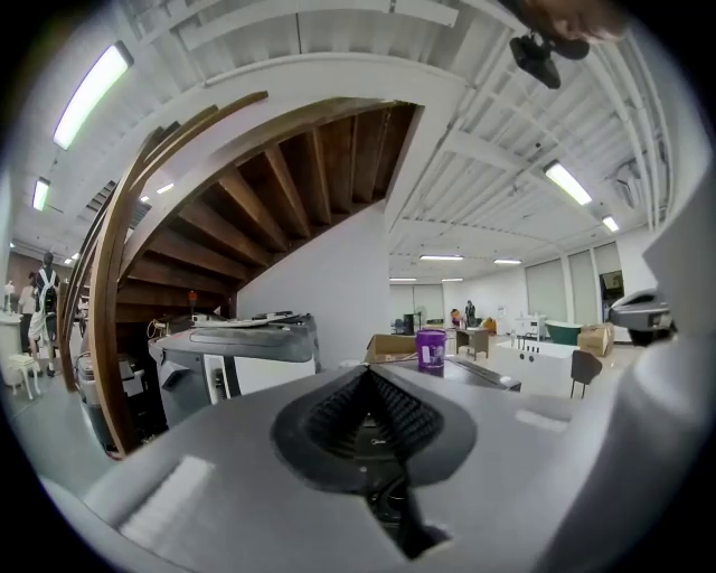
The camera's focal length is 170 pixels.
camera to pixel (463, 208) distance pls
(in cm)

225.3cm

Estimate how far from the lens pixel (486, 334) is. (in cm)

356.9cm

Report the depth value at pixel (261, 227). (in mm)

1133mm

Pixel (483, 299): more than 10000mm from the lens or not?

No

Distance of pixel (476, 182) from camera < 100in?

Yes

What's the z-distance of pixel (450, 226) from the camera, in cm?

276.1cm

